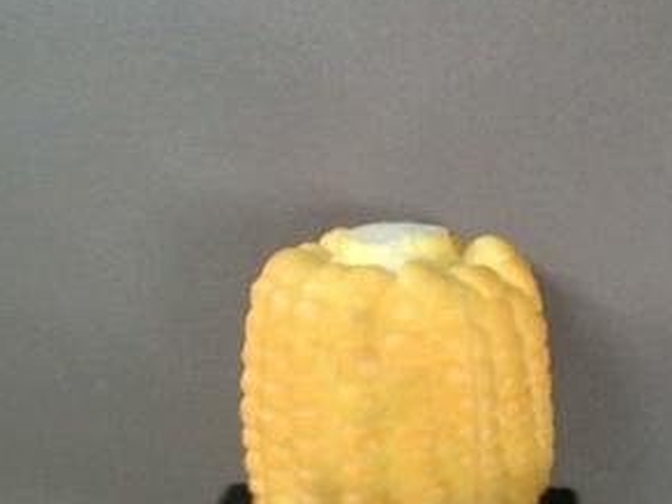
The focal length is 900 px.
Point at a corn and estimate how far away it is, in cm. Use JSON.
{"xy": [396, 336], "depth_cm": 13.4}
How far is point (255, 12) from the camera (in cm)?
17.3
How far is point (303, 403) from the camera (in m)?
0.136
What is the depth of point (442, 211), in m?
0.175
